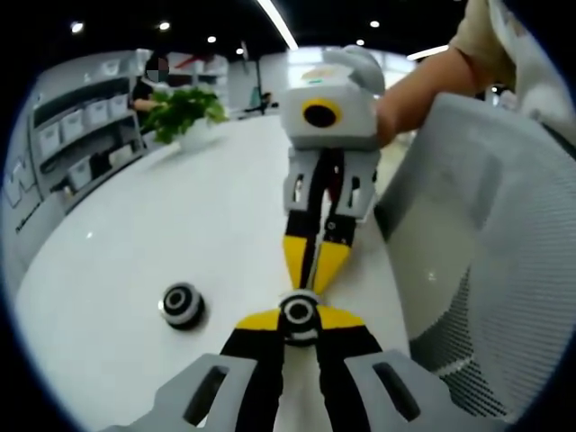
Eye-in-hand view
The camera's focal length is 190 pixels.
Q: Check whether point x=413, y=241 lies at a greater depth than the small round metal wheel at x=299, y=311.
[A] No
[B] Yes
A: B
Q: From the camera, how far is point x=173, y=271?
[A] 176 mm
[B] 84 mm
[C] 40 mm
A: A
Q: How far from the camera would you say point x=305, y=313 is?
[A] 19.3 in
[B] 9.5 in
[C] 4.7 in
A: C
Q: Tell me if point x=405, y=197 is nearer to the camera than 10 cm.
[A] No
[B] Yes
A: A
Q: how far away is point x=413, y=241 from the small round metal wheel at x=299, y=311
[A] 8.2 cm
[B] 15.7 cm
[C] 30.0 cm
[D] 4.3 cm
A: B
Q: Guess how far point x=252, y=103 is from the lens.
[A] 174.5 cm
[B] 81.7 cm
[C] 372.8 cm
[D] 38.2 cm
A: A
